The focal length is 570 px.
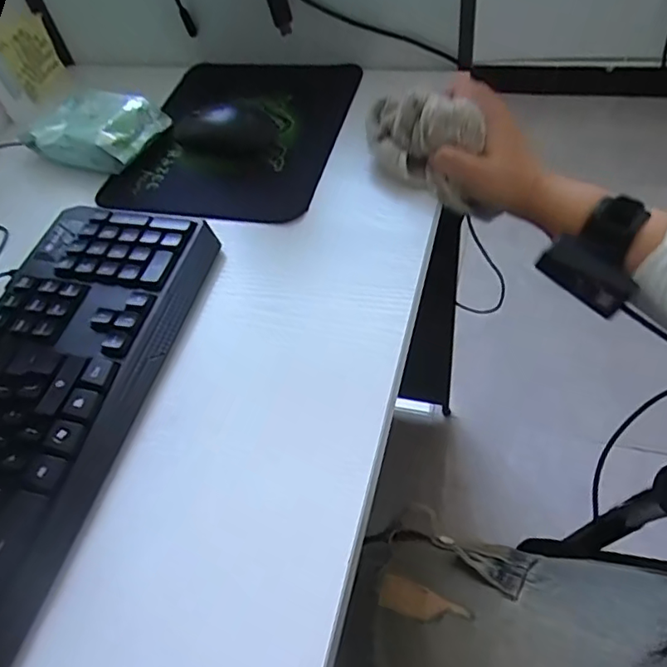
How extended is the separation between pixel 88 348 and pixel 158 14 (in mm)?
407

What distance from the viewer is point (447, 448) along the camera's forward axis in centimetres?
121.4

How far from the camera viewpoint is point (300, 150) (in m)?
0.542

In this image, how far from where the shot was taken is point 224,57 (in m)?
0.641

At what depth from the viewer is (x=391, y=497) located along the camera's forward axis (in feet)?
4.062

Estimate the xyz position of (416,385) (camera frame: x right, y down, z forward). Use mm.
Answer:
(170, 107, 1168)

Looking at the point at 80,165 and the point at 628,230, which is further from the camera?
the point at 80,165

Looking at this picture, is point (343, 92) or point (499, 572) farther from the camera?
point (343, 92)

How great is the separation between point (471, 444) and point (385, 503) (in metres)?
0.227

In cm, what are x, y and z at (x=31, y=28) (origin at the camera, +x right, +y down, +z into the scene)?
(-33.9, -34.3, 63.7)

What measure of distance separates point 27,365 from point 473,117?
1.230ft

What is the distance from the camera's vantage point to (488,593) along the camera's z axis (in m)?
0.452

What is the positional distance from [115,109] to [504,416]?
0.918 meters

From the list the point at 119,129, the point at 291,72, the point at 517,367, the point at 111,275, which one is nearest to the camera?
the point at 111,275

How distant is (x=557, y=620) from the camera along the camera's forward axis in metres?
0.422

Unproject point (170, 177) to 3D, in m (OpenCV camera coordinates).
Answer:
(-0.154, -0.147, 0.536)

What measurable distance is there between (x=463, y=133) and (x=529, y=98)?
5.563ft

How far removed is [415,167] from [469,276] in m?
0.370

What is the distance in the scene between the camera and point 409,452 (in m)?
1.227

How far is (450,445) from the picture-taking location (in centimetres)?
121.1

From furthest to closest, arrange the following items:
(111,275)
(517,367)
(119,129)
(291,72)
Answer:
(517,367) → (291,72) → (119,129) → (111,275)

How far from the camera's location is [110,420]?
0.372 meters

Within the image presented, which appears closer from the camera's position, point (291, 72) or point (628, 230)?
point (628, 230)
